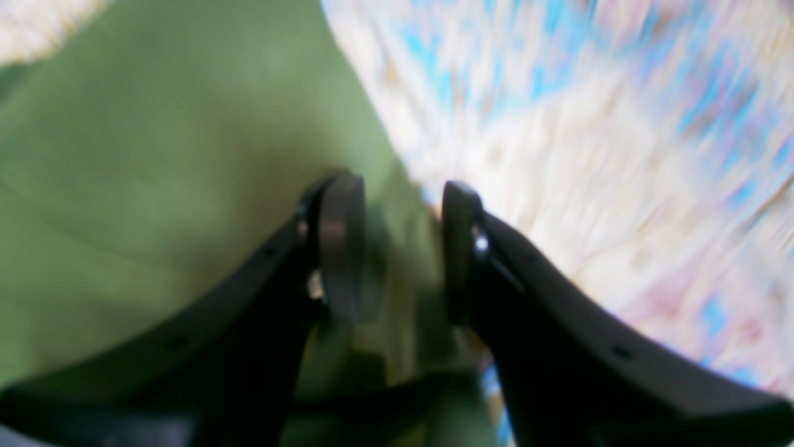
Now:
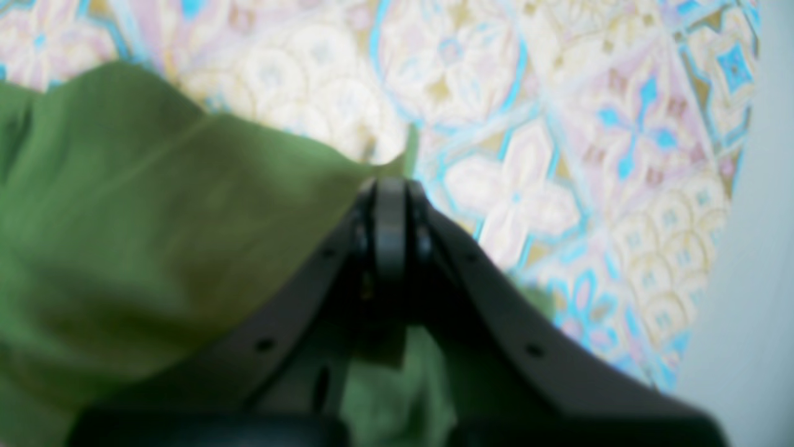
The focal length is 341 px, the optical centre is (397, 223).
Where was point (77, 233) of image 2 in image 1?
out of view
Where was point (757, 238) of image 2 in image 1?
out of view
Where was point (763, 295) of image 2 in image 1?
out of view
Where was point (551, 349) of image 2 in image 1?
on the gripper
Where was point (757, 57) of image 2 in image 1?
out of view
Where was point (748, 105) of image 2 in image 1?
out of view
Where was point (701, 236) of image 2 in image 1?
out of view
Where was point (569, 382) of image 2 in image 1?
on the gripper
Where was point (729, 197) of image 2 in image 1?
out of view
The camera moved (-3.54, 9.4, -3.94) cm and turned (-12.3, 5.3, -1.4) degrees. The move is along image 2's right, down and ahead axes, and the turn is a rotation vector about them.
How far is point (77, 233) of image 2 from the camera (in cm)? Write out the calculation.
Same point in image 1: out of view, so can't triangulate
Estimated depth ≈ 13.2 cm
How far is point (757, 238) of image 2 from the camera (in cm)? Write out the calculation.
Same point in image 1: out of view, so can't triangulate
Estimated depth ≈ 22.7 cm
